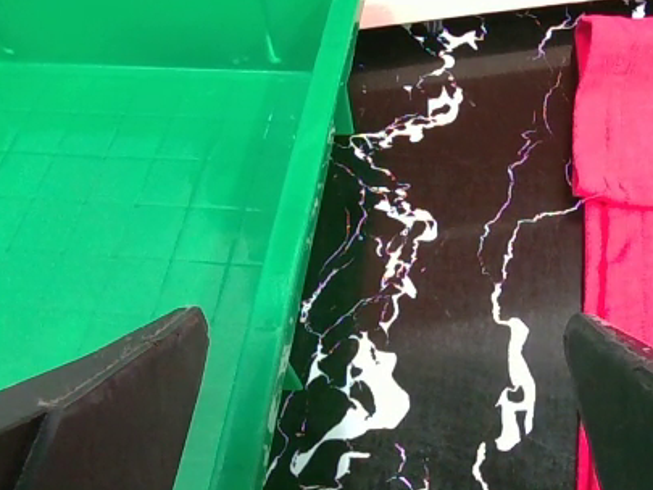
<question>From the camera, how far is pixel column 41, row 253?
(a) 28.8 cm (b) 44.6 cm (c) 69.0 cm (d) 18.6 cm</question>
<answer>a</answer>
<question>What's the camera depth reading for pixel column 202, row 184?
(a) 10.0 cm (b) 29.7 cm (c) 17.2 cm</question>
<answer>b</answer>
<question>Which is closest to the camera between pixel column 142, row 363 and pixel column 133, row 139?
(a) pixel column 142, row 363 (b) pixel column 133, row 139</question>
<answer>a</answer>
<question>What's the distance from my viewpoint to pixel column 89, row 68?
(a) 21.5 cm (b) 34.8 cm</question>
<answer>b</answer>
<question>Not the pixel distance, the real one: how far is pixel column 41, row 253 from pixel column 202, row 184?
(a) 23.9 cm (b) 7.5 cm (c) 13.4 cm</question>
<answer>b</answer>
